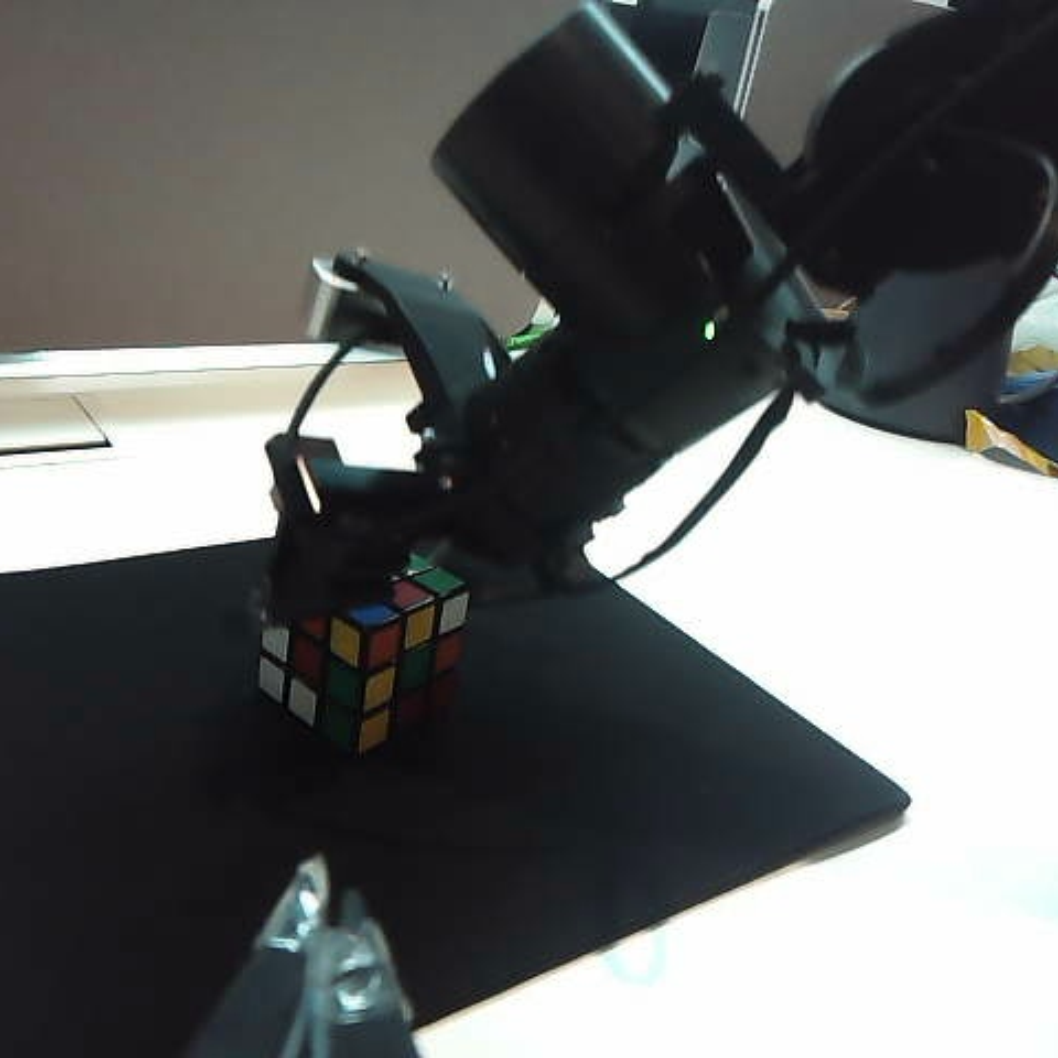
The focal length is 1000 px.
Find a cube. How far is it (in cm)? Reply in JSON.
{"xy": [364, 673], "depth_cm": 35.8}
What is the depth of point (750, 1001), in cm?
29.9
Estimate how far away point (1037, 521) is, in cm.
69.2
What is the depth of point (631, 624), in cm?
48.5
